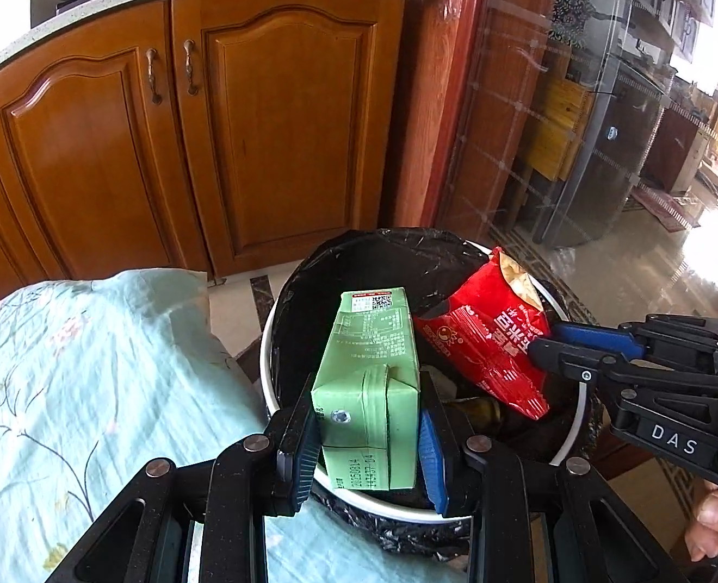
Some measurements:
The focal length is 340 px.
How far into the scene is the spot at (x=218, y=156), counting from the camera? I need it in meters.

0.606

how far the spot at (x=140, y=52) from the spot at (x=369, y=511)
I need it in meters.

0.690

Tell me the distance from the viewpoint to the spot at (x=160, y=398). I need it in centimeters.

17.5

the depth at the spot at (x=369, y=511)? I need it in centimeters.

13.0

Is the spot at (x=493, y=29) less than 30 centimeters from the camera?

No.

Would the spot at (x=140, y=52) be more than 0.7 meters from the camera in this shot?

No.

